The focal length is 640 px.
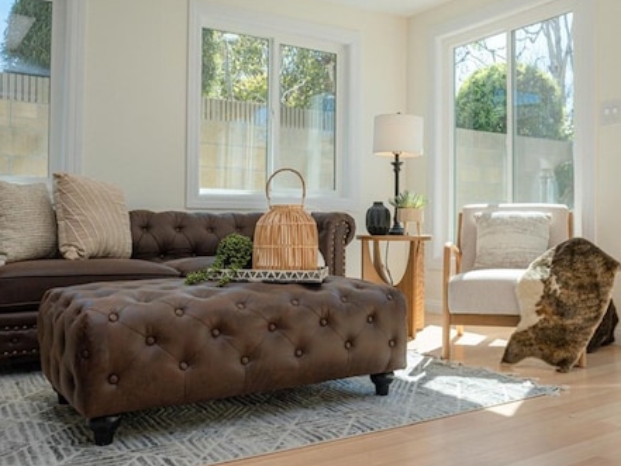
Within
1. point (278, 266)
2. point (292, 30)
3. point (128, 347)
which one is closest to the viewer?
point (128, 347)

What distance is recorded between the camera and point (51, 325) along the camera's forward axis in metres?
2.17

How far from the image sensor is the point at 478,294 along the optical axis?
313 centimetres

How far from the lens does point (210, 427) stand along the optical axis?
2111 mm

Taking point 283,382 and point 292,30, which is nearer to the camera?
point 283,382

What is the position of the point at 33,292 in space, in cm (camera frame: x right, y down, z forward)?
(-125, 27, 297)

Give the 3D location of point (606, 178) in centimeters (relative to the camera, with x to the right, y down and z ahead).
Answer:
(177, -33, 372)

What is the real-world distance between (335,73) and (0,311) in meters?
3.20

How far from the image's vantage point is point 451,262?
368 centimetres

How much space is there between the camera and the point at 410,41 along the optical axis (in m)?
5.33

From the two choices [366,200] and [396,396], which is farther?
[366,200]

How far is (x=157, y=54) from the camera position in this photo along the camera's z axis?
4290 millimetres

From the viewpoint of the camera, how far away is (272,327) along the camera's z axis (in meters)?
2.20

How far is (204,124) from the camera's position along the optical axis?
4580mm

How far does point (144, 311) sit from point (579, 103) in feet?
10.1

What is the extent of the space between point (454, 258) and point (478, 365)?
2.49 ft

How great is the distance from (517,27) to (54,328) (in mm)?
3714

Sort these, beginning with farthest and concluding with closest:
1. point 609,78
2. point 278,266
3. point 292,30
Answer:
point 292,30 → point 609,78 → point 278,266

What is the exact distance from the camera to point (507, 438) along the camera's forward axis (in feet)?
6.50

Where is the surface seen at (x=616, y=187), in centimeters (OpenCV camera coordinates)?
(180, -26, 366)

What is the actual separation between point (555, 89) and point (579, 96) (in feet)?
0.98

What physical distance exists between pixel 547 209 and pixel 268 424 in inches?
95.1

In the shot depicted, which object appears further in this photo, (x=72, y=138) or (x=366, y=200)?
(x=366, y=200)
